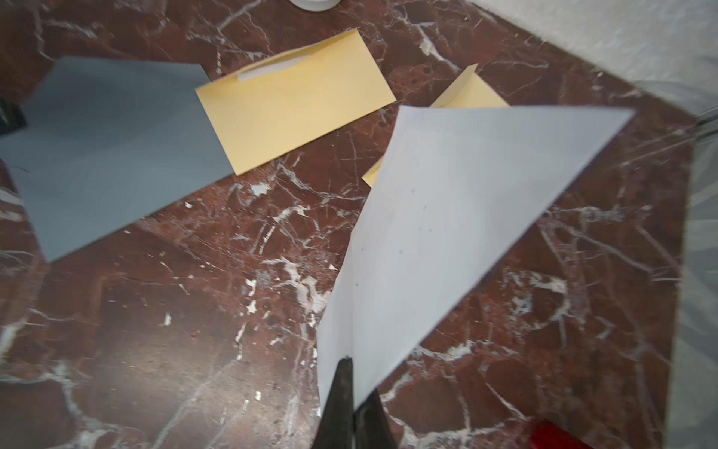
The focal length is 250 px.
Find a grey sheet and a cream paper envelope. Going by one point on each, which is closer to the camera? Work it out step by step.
Grey sheet: at (116, 148), depth ≈ 27.8 cm
Cream paper envelope: at (469, 92), depth ≈ 35.0 cm
Comparison: 27.8 < 35.0
Closer: grey sheet
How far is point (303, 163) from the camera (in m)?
0.30
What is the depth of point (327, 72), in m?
0.33
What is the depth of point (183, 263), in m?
0.27
